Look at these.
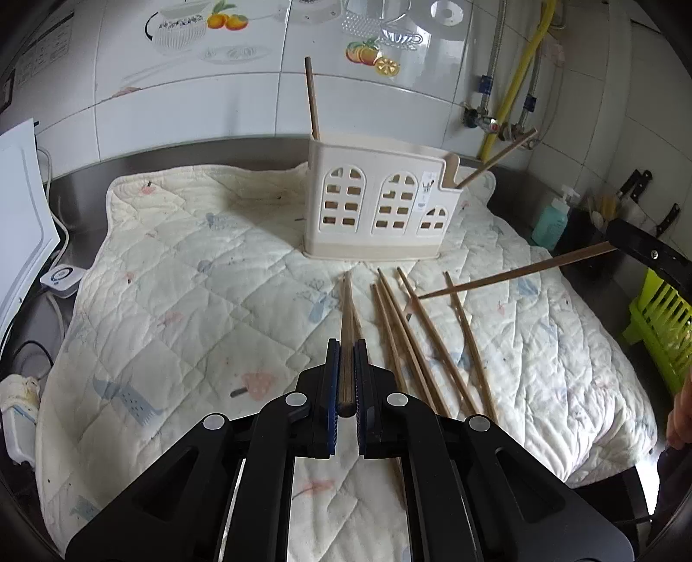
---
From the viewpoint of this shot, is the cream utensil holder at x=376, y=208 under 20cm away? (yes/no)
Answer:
no
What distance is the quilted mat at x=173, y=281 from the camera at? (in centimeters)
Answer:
25.5cm
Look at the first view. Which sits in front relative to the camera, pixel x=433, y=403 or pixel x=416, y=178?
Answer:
pixel x=433, y=403
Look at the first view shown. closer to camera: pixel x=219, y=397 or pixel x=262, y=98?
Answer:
pixel x=219, y=397
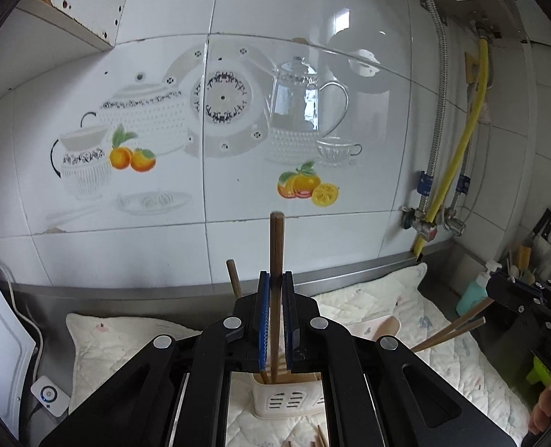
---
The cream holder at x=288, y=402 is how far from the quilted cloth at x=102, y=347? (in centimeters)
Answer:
33.8cm
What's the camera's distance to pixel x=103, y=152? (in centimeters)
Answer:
21.5cm
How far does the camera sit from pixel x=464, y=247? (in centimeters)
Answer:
48.4cm
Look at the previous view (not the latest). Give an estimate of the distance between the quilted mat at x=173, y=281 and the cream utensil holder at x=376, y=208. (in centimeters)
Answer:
24.7cm
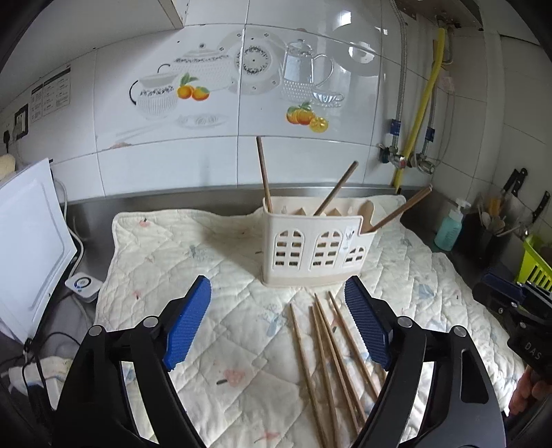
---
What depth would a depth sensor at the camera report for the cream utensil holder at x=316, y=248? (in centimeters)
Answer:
32.6cm
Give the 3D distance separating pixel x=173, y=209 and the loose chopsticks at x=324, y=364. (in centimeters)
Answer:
40.6cm
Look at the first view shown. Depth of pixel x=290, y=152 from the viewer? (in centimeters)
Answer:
38.6cm
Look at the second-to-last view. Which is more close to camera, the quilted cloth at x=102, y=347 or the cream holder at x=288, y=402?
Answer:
the cream holder
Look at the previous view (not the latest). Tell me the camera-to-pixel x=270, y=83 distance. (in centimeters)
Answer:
24.3cm
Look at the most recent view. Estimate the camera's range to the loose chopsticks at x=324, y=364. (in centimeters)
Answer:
23.2cm
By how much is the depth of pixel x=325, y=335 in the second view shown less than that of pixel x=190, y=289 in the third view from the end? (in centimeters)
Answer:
17.9cm
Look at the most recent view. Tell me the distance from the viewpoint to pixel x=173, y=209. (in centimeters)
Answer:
41.9cm
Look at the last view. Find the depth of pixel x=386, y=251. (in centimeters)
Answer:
46.7cm
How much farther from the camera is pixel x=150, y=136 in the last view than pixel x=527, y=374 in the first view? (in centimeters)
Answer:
12.5cm
